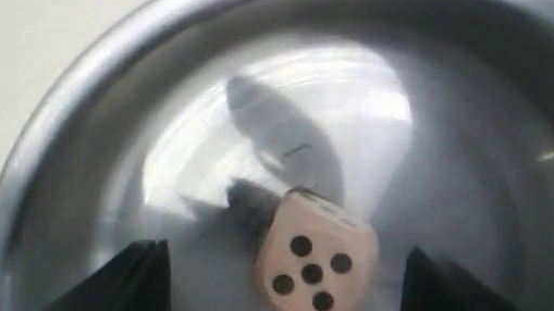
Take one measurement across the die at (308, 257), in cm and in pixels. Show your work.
True span ≈ 2.9 cm
Endpoints: (265, 237), (367, 286)
Span in the image = √((367 − 265)² + (286 − 237)²) = 113 px
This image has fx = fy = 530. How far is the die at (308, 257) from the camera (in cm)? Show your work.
Distance from the camera = focal length × true span ÷ span in the image = 530 × 2.9 ÷ 113 = 13.6 cm
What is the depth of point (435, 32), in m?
0.147
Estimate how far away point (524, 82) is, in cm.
14.8
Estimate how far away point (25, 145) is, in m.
0.125
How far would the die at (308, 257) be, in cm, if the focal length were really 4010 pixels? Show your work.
Distance from the camera = focal length × true span ÷ span in the image = 4010 × 2.9 ÷ 113 = 102.9 cm
